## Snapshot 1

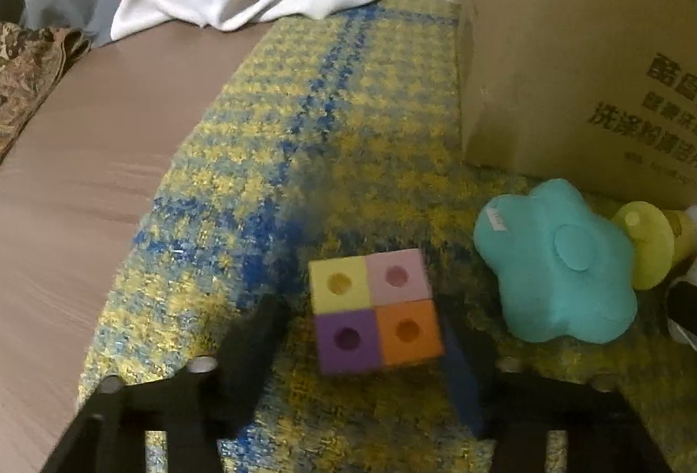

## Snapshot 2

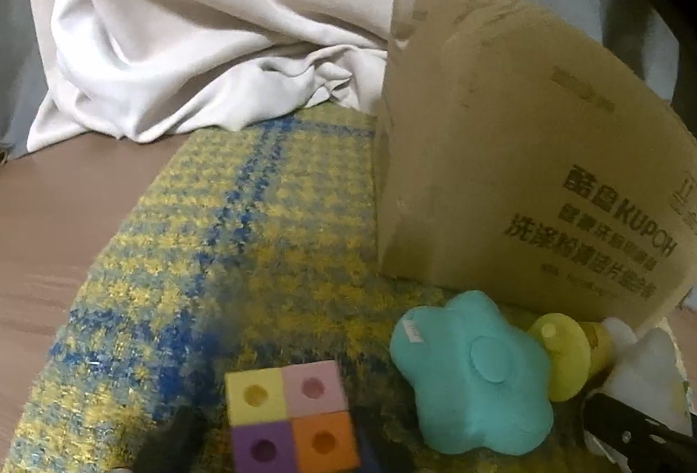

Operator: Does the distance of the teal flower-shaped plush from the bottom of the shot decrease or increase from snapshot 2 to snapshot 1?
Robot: Increase.
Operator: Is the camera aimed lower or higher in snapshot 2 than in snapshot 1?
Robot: Higher.
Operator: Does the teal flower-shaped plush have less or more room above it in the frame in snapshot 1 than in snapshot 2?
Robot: Less.
